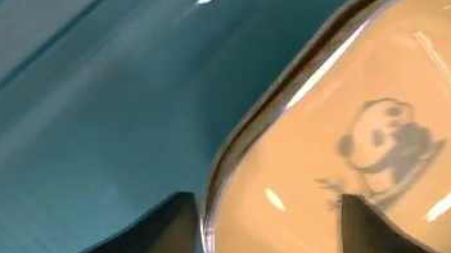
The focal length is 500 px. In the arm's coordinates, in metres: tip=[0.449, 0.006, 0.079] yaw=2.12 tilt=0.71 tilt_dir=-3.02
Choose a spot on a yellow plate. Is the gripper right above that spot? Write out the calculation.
Yellow plate: pixel (427, 103)
Where the gripper would land: (240, 174)
Offset right in the picture ≈ 0.079 m
Offset up in the picture ≈ 0.020 m
Picture right, in the arm's axes = (cos(yaw), sin(yaw)) = (cos(2.12), sin(2.12)) = (-0.522, 0.853)
Picture up, in the arm's axes = (-sin(yaw), cos(yaw)) = (-0.853, -0.522)
Move = offset right × picture right + offset up × picture up = 0.079 × (-0.522, 0.853) + 0.020 × (-0.853, -0.522) = (-0.058, 0.057) m
New position = tip + move = (0.449, 0.006) + (-0.058, 0.057) = (0.391, 0.063) m
Distance to move = √((-0.058)² + 0.057²) = 0.081 m
Lined up (within 0.02 m)? 0.081 ≥ 0.02, so no
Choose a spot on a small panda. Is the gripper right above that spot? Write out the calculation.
Small panda: pixel (389, 149)
Where the gripper would land: (240, 174)
Offset right in the picture ≈ 0.065 m
Offset up in the picture ≈ 0.001 m
Picture right, in the arm's axes = (cos(yaw), sin(yaw)) = (cos(2.12), sin(2.12)) = (-0.522, 0.853)
Picture up, in the arm's axes = (-sin(yaw), cos(yaw)) = (-0.853, -0.522)
Move = offset right × picture right + offset up × picture up = 0.065 × (-0.522, 0.853) + 0.001 × (-0.853, -0.522) = (-0.035, 0.055) m
New position = tip + move = (0.449, 0.006) + (-0.035, 0.055) = (0.414, 0.061) m
Distance to move = √((-0.035)² + 0.055²) = 0.065 m
Lined up (within 0.02 m)? 0.065 ≥ 0.02, so no
